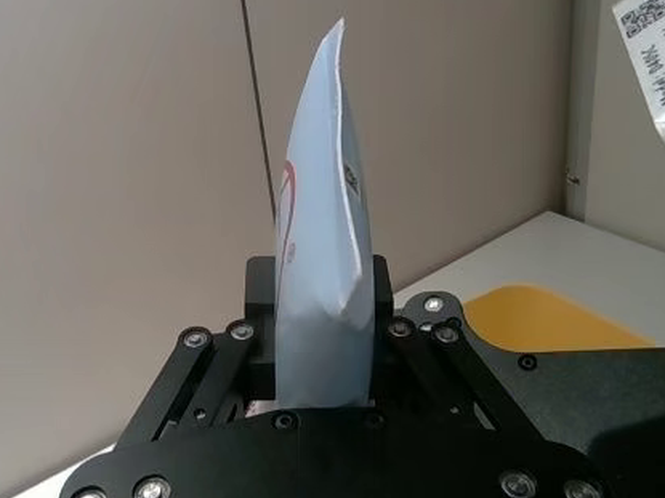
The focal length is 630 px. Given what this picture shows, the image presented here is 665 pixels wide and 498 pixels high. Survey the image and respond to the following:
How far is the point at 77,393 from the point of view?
0.526 metres

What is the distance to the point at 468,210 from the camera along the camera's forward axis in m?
0.782

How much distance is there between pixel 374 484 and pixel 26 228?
16.03 inches

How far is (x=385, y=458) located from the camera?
116mm

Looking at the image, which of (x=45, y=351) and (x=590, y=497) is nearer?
(x=590, y=497)

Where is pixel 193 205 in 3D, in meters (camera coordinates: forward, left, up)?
(0.534, 0.120, 0.037)

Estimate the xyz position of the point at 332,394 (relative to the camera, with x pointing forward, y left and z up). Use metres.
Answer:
(0.137, 0.000, -0.031)

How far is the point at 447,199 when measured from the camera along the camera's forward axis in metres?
0.751

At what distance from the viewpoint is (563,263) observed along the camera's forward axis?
30.84 inches

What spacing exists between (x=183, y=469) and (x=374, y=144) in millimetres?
551

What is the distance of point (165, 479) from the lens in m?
0.113

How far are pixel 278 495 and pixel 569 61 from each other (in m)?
0.758

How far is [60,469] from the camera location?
1.778ft

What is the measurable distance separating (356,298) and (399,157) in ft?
1.836

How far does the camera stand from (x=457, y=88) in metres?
0.671

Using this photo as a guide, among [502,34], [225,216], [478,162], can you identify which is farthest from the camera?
[478,162]

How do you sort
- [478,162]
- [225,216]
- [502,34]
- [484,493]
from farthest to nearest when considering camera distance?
1. [478,162]
2. [502,34]
3. [225,216]
4. [484,493]

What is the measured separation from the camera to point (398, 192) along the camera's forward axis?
0.695 m

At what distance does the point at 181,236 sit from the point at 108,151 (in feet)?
0.347

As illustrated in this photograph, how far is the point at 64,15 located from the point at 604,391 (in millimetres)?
396

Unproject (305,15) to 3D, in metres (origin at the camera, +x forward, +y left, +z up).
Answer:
(0.524, 0.023, 0.200)

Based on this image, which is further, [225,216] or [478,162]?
[478,162]

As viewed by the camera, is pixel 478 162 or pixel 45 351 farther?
pixel 478 162
